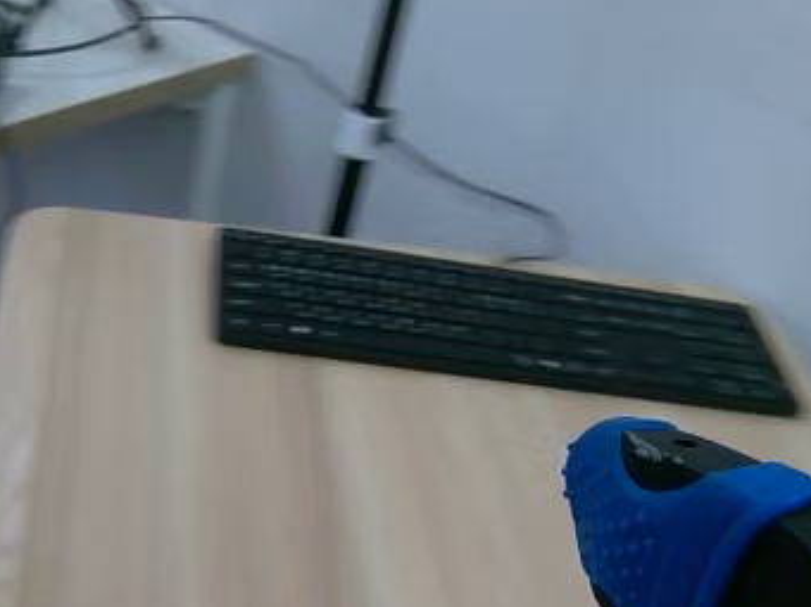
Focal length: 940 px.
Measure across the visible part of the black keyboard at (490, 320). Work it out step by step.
Real size ≈ 40.5 cm
Endpoints: (220, 285), (772, 357)
Apparent size = √((772 - 220)² + (357 - 285)²) = 557 px
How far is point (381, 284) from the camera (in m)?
0.647
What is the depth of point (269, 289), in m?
0.621
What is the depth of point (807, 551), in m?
0.078
